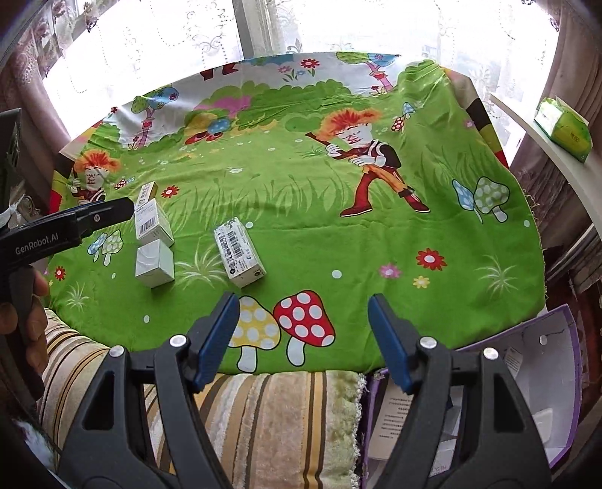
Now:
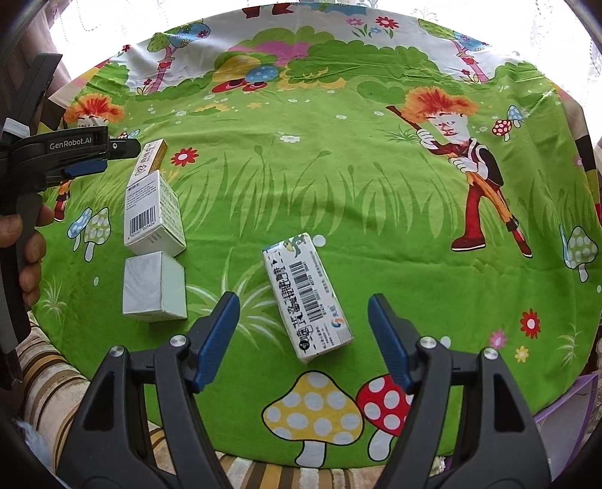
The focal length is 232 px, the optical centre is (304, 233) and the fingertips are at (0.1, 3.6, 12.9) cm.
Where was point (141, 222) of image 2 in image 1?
[146, 226]
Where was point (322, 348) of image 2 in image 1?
[241, 271]
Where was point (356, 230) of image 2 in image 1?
[272, 215]
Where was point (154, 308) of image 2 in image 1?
[155, 267]
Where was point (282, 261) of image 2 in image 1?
[223, 232]
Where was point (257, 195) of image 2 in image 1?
[214, 206]
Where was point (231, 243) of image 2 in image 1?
[200, 235]
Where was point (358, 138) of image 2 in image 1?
[280, 161]
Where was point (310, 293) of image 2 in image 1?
[236, 244]
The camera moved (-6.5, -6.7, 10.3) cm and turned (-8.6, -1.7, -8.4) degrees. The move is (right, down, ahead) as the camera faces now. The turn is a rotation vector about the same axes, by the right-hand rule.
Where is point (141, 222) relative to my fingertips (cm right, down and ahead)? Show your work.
Match in image 1: (146, 226)
Lens distortion: too large to triangulate
Depth ≈ 14.3 cm
Right of the camera ≈ -12.3 cm
Down from the camera ≈ -0.9 cm
From the fingertips = (right, down, depth) - fingertips = (-12.3, -0.9, 14.3) - (0.1, 3.6, 12.9) = (-12.4, -4.5, 1.4) cm
Would the fingertips close on that exact spot? no
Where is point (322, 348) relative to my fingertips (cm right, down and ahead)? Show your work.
Match in image 1: (241, 271)
Lens distortion: too large to triangulate
Depth ≈ 11.3 cm
Right of the camera ≈ 1.0 cm
Down from the camera ≈ 6.1 cm
From the fingertips = (right, down, depth) - fingertips = (1.0, 6.1, 11.3) - (0.1, 3.6, 12.9) = (0.9, 2.5, -1.6) cm
Would the fingertips close on that exact spot? no
